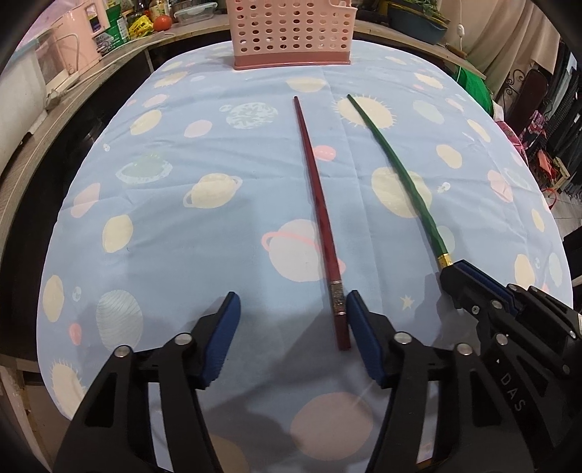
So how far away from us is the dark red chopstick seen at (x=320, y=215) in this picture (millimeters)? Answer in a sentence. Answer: The estimated depth of the dark red chopstick seen at (x=320, y=215) from the camera is 146 millimeters.
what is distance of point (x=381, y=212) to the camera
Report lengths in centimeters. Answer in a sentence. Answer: Along the camera's viewing axis, point (x=381, y=212) is 14.9 centimeters out.
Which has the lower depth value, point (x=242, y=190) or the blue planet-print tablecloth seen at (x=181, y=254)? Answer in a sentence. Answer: Of point (x=242, y=190) and the blue planet-print tablecloth seen at (x=181, y=254), the lower depth value goes to the blue planet-print tablecloth seen at (x=181, y=254).
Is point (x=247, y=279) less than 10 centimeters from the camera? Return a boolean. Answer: false
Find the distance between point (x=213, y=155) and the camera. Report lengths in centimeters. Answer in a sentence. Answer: The z-distance from the camera to point (x=213, y=155) is 17.3 centimeters.
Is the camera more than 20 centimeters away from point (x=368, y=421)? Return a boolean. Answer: false
